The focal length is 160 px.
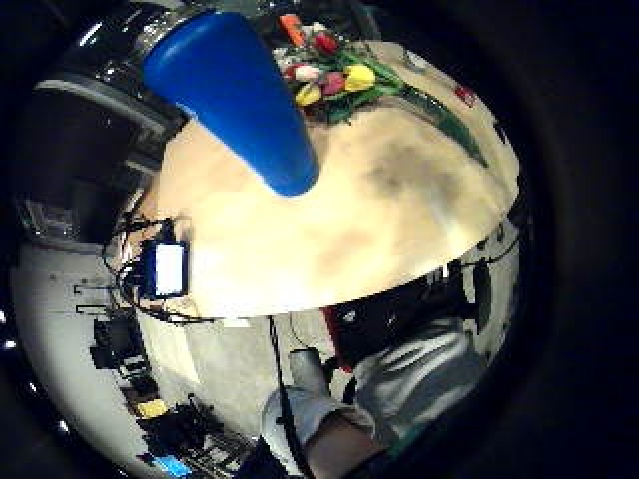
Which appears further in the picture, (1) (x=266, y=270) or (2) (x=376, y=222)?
(1) (x=266, y=270)

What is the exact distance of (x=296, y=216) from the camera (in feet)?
0.82

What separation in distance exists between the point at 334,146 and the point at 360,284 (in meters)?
0.22

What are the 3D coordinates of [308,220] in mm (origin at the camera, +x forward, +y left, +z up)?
(241, -55, 37)

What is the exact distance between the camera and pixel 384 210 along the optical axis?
186 mm

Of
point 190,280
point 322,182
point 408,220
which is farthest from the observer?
point 190,280

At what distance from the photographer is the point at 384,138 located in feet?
0.58

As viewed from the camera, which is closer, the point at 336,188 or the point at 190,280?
the point at 336,188

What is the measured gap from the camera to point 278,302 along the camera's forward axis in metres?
0.26

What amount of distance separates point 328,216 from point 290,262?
0.10 meters

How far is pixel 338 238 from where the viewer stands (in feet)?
0.72

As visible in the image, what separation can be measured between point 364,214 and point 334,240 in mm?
58

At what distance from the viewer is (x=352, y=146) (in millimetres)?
204

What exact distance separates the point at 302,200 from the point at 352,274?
13.9 cm

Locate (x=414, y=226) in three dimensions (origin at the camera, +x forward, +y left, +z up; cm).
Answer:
(16.4, -19.3, 2.4)

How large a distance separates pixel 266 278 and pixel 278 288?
0.092 feet

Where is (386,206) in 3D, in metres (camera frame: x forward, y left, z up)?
(0.185, -0.158, 0.053)

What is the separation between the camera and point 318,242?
233 millimetres

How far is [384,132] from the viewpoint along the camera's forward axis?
0.17 meters

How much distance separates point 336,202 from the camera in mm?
221

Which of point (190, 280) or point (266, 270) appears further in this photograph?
point (190, 280)

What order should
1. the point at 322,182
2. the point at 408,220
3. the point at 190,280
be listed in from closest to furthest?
the point at 408,220 → the point at 322,182 → the point at 190,280

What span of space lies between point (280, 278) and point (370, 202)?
7.31 inches
